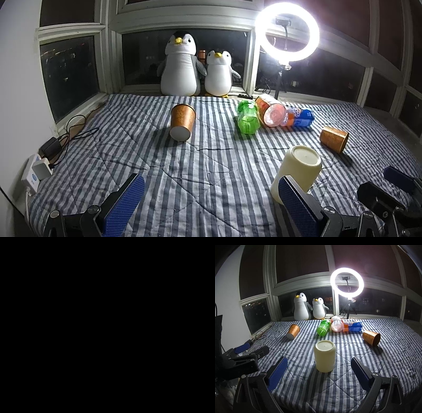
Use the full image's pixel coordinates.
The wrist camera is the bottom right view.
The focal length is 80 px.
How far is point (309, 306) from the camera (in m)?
0.737
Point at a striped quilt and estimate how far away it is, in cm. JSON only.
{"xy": [383, 361], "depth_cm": 24.9}
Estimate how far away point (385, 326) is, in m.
0.484
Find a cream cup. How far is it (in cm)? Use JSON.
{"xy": [325, 356], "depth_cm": 23.3}
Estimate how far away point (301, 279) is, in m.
0.641
